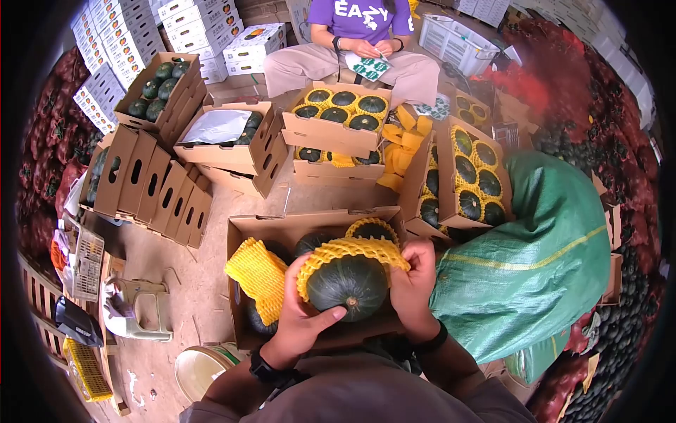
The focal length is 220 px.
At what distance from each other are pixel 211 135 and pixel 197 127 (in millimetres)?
123

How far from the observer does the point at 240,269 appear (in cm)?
32.8

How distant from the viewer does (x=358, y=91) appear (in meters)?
0.758

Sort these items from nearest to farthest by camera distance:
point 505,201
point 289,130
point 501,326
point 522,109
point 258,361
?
point 258,361 → point 501,326 → point 505,201 → point 289,130 → point 522,109

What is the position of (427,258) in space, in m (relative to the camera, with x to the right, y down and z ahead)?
(0.102, 0.064, 0.252)

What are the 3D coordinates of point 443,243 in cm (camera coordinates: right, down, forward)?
(28.9, 10.6, 58.7)

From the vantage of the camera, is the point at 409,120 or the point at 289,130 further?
the point at 409,120

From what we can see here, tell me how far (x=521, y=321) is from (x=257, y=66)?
1.512m

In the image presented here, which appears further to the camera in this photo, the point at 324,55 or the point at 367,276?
the point at 324,55

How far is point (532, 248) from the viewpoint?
1.159ft

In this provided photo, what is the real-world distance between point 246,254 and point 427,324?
0.308 m

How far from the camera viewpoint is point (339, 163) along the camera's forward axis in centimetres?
72.9

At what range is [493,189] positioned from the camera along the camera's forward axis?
0.553 meters

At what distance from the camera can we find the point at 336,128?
0.656m

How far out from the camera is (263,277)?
33.5 centimetres

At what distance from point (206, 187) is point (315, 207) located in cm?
53.6

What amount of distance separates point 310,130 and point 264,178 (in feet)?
0.917

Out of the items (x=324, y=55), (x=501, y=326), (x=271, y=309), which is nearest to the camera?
(x=271, y=309)

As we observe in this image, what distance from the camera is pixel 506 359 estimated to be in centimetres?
57.3

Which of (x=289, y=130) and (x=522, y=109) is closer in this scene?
(x=289, y=130)

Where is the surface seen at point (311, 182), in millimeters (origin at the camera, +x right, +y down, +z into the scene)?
(-136, -104, 876)

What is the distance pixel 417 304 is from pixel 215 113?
911 mm

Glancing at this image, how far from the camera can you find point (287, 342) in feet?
0.748
